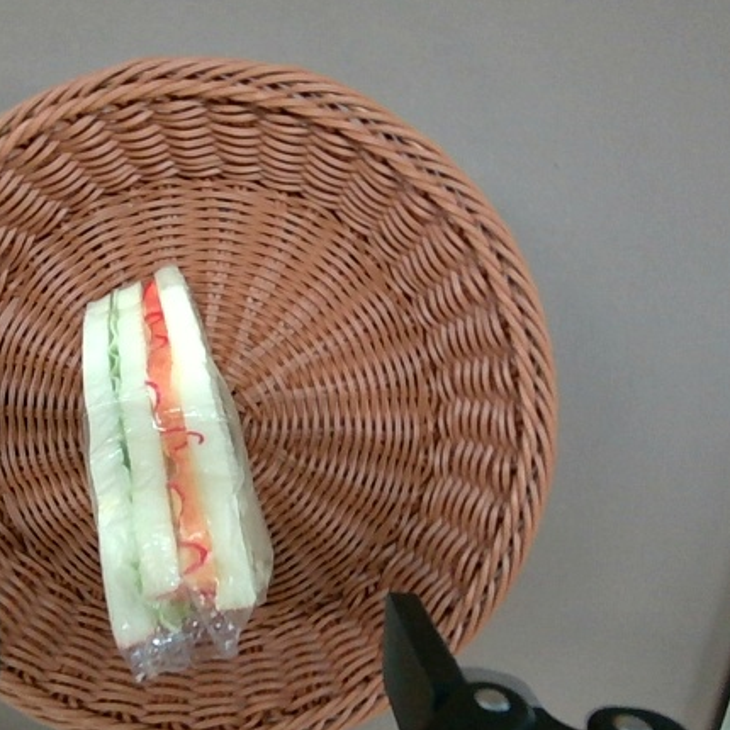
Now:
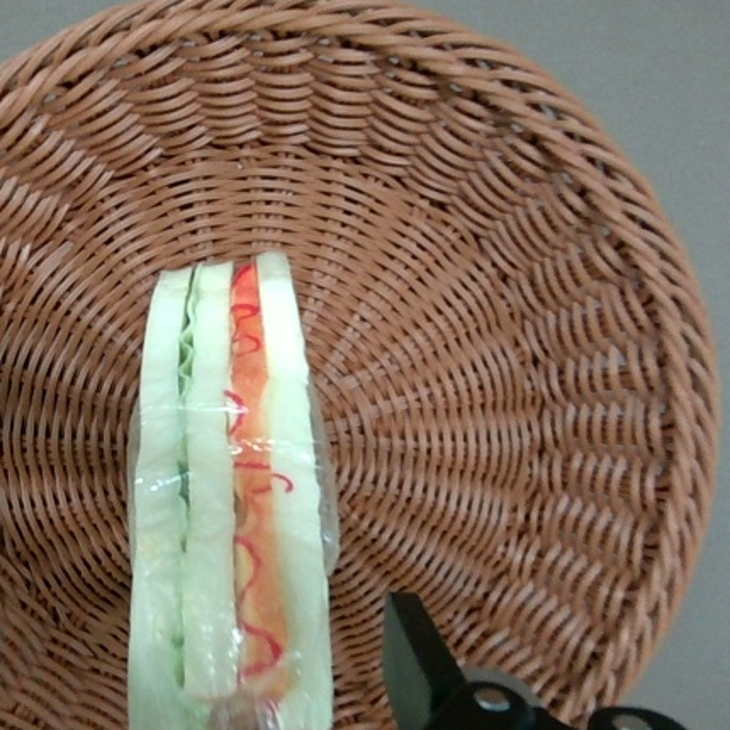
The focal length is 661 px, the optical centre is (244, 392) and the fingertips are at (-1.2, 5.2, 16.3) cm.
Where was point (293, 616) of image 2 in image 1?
[212, 527]
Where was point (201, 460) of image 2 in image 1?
[134, 435]
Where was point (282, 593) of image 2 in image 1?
[202, 513]
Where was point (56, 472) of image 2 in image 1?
[51, 480]
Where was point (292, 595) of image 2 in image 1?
[210, 513]
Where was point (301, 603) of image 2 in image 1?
[217, 517]
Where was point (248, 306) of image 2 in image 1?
[156, 313]
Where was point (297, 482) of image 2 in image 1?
[207, 434]
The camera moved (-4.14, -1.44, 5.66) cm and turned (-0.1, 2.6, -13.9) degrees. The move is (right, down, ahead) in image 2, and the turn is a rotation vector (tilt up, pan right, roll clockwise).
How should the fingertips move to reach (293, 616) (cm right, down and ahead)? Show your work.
Same point in image 1: (212, 527)
Lens distortion: small
Corrected for the turn = (212, 527) rotated by (0.1, -2.6, 13.9) degrees = (151, 511)
Parallax in x = 151 - 293 = -142 px
Pixels from centre = 151 - 244 = -93 px
Depth = (focal length · move right - pixels from centre · move ahead) / parallax = (661 · (-4.14) - (-93) · 5.66) / (-142) = (-2736.54 - (-526.38)) / (-142) = -2210.16 / (-142) = 15.6 cm
Right of the camera = (x - centre x) · depth / focal length = (293 - 244) · 15.6 / 661 = 1.2 cm
Down from the camera = (y - centre y) · depth / focal length = (616 - 392) · 15.6 / 661 = 5.3 cm
Offset = (right, down, depth) - fingertips = (1.2, 5.3, 15.6) - (-1.2, 5.2, 16.3) = (2.4, 0.1, -0.7) cm
Between the fingers? maybe
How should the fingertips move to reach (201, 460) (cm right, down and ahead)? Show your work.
Same point in image 1: (134, 435)
Lens distortion: small
Corrected for the turn = (134, 435) rotated by (0.1, -2.6, 13.9) degrees = (96, 403)
Parallax in x = 96 - 201 = -105 px
Pixels from centre = 96 - 244 = -148 px
Depth = (focal length · move right - pixels from centre · move ahead) / parallax = (661 · (-4.14) - (-148) · 5.66) / (-105) = (-2736.54 - (-837.68)) / (-105) = -1898.86 / (-105) = 18.1 cm
Right of the camera = (x - centre x) · depth / focal length = (201 - 244) · 18.1 / 661 = -1.2 cm
Down from the camera = (y - centre y) · depth / focal length = (460 - 392) · 18.1 / 661 = 1.9 cm
Offset = (right, down, depth) - fingertips = (-1.2, 1.9, 18.1) - (-1.2, 5.2, 16.3) = (0.0, -3.3, 1.8) cm
Between the fingers? no
